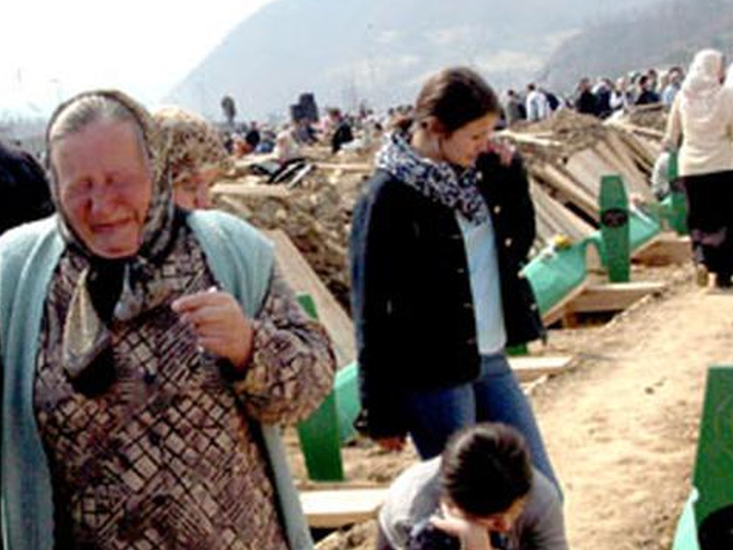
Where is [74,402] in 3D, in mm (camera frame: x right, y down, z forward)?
(-496, 217, 2231)

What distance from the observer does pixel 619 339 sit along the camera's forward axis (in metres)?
9.42

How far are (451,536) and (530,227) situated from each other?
140 centimetres

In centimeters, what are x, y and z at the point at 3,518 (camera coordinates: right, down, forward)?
(-65, 43, 233)

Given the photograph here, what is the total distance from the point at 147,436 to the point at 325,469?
4.20m

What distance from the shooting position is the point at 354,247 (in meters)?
3.88

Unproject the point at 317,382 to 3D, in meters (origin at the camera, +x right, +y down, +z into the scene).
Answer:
(-0.08, 0.19, 2.28)

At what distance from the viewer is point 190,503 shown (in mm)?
2223

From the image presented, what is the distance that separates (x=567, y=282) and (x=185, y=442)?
29.1ft

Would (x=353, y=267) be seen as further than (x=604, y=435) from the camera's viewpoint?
No

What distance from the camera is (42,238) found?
2.37 meters

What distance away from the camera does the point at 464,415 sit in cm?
390

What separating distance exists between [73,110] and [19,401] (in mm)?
513

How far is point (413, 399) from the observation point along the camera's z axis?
3866 millimetres

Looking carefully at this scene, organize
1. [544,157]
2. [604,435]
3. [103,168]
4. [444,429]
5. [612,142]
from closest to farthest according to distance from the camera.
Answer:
[103,168] → [444,429] → [604,435] → [544,157] → [612,142]

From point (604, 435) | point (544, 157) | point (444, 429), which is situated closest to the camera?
point (444, 429)

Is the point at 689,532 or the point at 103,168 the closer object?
the point at 103,168

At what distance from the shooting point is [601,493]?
591 cm

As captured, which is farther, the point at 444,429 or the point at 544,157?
the point at 544,157

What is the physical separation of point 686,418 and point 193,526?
531 cm

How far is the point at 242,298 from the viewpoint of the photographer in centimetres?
233

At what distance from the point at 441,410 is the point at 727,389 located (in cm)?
97

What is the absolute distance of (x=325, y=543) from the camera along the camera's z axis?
5421mm
